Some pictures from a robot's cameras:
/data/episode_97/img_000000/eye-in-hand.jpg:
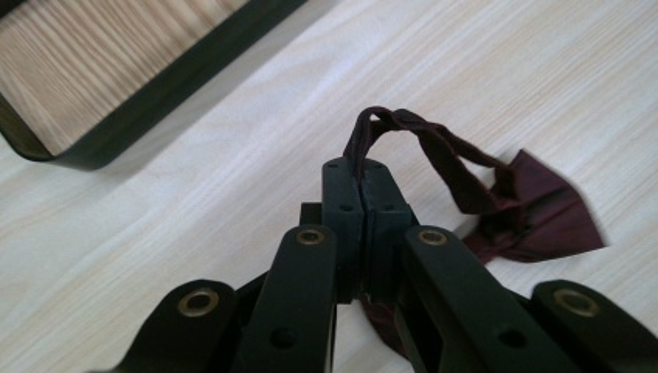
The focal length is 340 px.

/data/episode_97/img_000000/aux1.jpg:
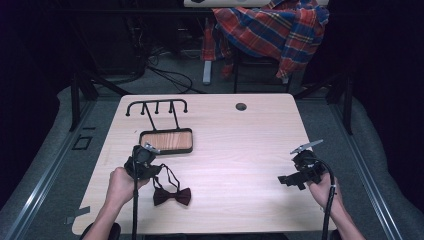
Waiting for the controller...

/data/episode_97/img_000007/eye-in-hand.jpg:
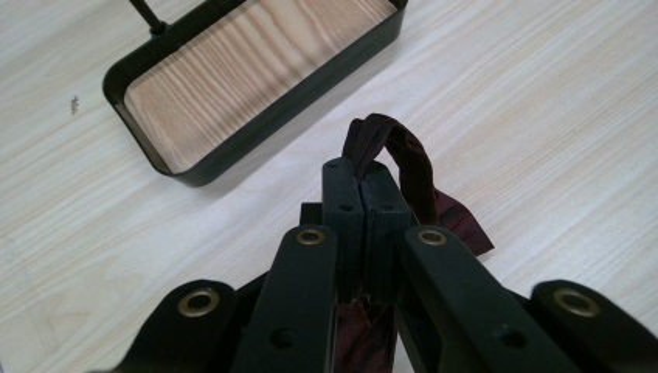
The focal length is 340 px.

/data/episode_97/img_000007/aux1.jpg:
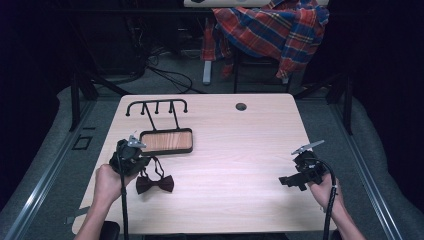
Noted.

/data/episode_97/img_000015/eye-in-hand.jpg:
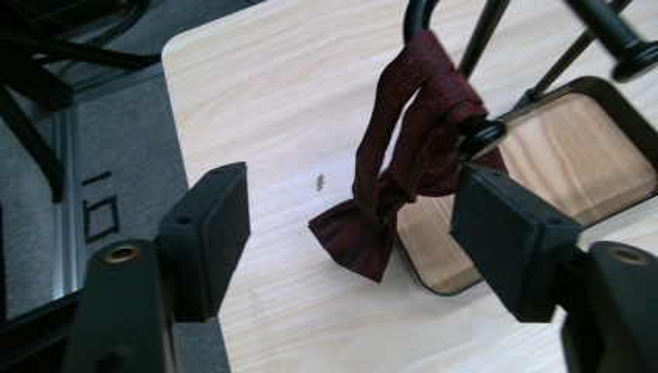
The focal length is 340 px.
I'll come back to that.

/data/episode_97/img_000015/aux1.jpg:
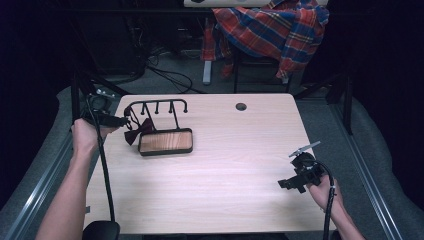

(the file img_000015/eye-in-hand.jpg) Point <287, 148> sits 30cm from the camera.
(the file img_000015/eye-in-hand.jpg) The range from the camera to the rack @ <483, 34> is 14cm.
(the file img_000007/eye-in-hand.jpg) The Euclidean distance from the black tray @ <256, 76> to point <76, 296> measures 19cm.
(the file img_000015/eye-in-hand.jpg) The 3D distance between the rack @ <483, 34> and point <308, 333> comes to 22cm.
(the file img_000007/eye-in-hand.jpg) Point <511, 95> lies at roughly 23cm from the camera.
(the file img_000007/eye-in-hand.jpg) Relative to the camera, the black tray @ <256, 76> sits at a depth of 24cm.
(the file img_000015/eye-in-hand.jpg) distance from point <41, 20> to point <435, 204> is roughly 154cm
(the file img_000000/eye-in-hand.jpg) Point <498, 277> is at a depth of 17cm.
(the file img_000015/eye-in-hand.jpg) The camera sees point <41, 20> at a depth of 117cm.
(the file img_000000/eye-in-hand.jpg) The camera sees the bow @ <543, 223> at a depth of 17cm.
